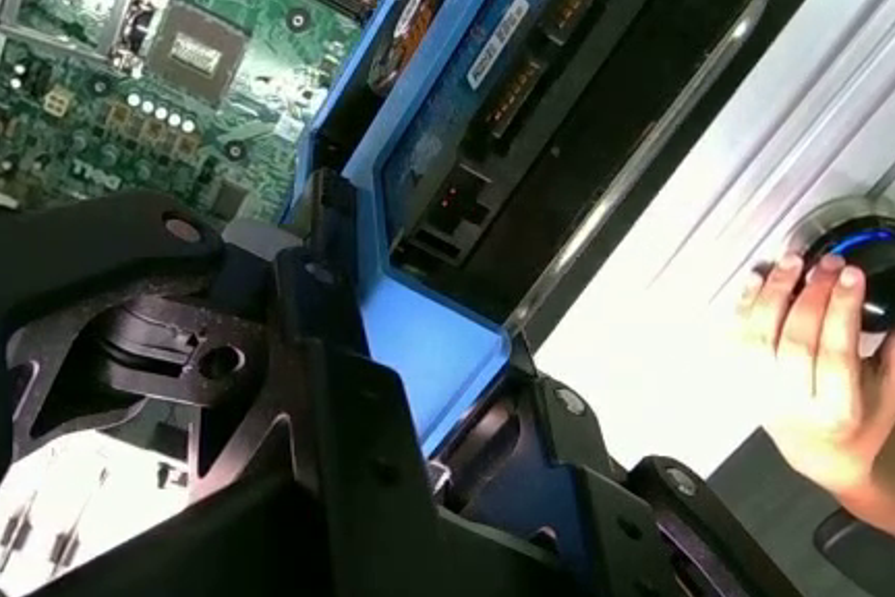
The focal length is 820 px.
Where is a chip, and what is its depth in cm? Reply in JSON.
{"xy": [199, 52], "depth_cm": 40.1}
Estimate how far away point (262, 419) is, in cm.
10.1
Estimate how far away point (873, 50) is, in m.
0.423
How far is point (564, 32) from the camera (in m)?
0.125
